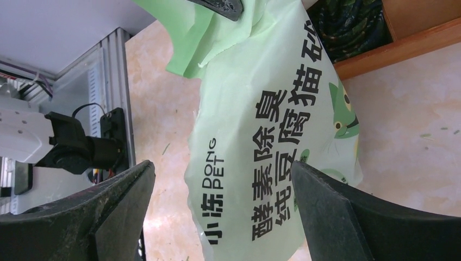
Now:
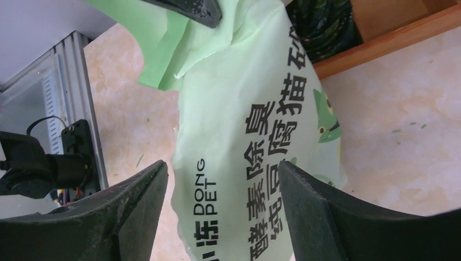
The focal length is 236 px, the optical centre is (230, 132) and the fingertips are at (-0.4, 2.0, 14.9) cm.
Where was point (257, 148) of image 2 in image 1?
[267, 134]
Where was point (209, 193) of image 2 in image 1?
[217, 169]
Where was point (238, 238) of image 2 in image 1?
[242, 215]
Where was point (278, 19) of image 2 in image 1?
[294, 12]
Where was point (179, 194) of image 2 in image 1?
[191, 168]
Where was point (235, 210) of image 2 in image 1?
[240, 188]
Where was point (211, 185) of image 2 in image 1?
[219, 162]
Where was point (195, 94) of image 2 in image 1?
[214, 80]
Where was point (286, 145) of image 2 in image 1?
[298, 135]
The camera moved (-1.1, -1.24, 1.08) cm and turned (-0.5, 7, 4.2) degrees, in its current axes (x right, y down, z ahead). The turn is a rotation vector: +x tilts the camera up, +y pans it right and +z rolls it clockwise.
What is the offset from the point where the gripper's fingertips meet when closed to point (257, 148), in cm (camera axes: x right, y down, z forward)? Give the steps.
In image 1: (267, 134)
Lens distortion: small
With the camera's turn undone = (267, 134) rotated by (0.5, -7, -4.2) degrees = (238, 130)
Shift in x = 238 - 257 = -19 px
Pixels from centre = 238 - 230 = 8 px
Depth = (focal length * move right - pixels from centre * move ahead) / shift = (236 * (-1.1) - 8 * 1.08) / (-19) = (-259.6 - 8.64) / (-19) = -268.24 / (-19) = 14.1 cm
Right of the camera = (x - centre x) * depth / focal length = (257 - 230) * 14.1 / 236 = 1.6 cm
Down from the camera = (y - centre y) * depth / focal length = (148 - 132) * 14.1 / 236 = 1.0 cm
From the fingertips = (right, down, depth) - fingertips = (1.6, 1.0, 14.1) - (-0.4, 2.0, 14.9) = (2.0, -1.0, -0.8) cm
Would closing now pinch that exact spot? maybe
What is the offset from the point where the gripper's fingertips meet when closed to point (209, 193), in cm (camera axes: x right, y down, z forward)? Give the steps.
In image 1: (217, 169)
Lens distortion: small
With the camera's turn undone = (217, 169) rotated by (0.5, -7, -4.2) degrees = (191, 169)
Shift in y = 169 - 193 = -24 px
Pixels from centre = 169 - 132 = 37 px
Depth = (focal length * move down - pixels from centre * move ahead) / shift = (236 * (-1.24) - 37 * 1.08) / (-24) = (-292.64 - 39.96) / (-24) = -332.6 / (-24) = 13.9 cm
Right of the camera = (x - centre x) * depth / focal length = (209 - 230) * 13.9 / 236 = -1.2 cm
Down from the camera = (y - centre y) * depth / focal length = (193 - 132) * 13.9 / 236 = 3.6 cm
From the fingertips = (right, down, depth) - fingertips = (-1.2, 3.6, 13.9) - (-0.4, 2.0, 14.9) = (-0.8, 1.6, -1.0) cm
Would closing now pinch that exact spot? yes
